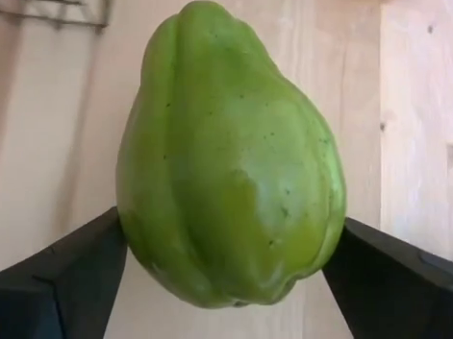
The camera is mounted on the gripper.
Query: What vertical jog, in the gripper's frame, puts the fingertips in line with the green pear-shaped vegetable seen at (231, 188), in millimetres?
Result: 23 millimetres up
